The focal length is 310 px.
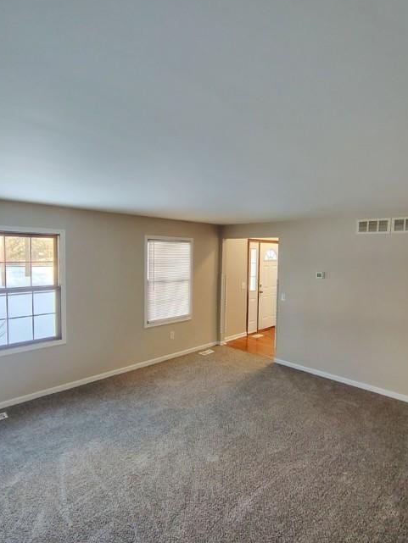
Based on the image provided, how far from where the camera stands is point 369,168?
2.11 metres

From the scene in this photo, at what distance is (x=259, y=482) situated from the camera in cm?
260

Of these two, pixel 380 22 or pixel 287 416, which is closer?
pixel 380 22

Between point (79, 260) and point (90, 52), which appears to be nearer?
point (90, 52)

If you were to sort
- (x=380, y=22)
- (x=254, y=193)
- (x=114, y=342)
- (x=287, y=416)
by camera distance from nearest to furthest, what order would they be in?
(x=380, y=22), (x=254, y=193), (x=287, y=416), (x=114, y=342)

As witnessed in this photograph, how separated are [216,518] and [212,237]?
4644mm

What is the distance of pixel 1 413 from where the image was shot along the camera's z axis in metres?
3.53

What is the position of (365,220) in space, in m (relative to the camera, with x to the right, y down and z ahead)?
(2.24, -0.71, 4.42)

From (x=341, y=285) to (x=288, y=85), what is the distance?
4063 millimetres

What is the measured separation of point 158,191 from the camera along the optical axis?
284 cm

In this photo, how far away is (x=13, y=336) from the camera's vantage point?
3.75 metres

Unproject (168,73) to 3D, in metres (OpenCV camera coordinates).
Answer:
(-0.12, -0.65, 1.02)

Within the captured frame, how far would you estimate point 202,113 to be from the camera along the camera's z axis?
4.26ft

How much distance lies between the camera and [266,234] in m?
5.54

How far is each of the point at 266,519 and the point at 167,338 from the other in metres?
3.48

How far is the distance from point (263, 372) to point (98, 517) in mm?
3313

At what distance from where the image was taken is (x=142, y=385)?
175 inches

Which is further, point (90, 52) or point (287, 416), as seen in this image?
point (287, 416)

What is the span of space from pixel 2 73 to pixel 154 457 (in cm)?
304

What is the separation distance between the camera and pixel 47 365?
403 cm

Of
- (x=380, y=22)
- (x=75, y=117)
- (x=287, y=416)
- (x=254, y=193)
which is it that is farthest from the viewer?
(x=287, y=416)

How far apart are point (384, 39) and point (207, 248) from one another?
5.26 metres

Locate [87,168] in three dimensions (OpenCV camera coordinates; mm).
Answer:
(-806, -710, 2134)
